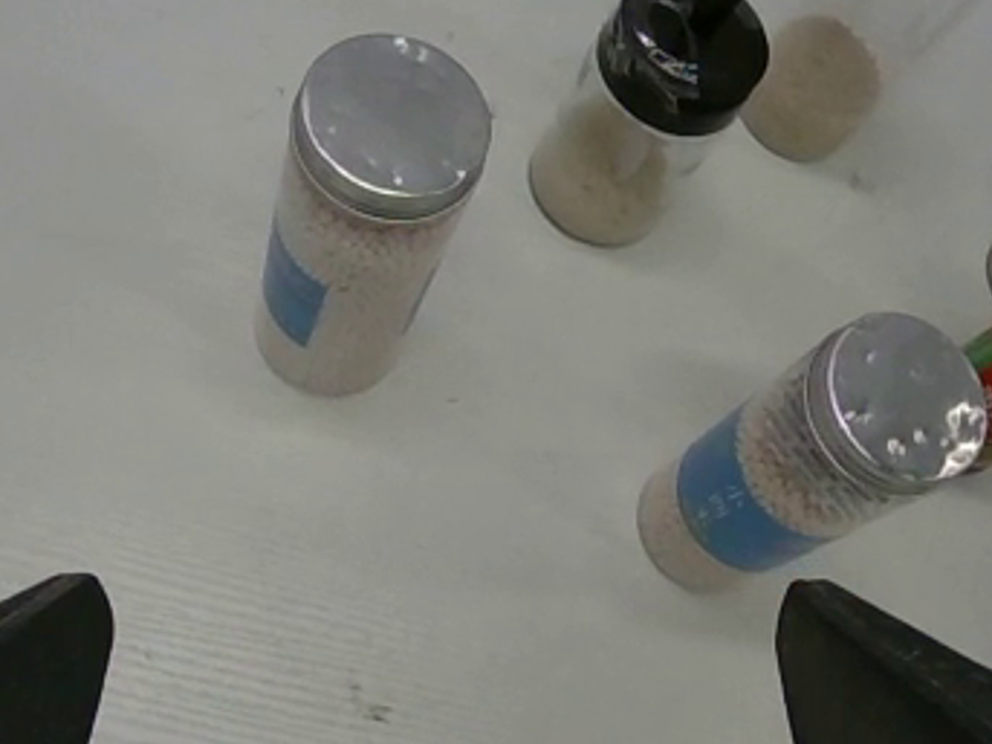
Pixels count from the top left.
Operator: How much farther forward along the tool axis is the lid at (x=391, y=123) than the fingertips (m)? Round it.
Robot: 0.20 m
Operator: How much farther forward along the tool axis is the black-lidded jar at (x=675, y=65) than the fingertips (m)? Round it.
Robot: 0.29 m
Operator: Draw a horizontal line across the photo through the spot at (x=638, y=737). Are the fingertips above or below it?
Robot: above
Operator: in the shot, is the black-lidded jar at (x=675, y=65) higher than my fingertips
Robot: yes
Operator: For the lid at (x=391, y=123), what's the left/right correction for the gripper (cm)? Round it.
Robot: left 2 cm
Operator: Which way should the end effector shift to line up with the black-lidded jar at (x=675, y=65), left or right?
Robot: right
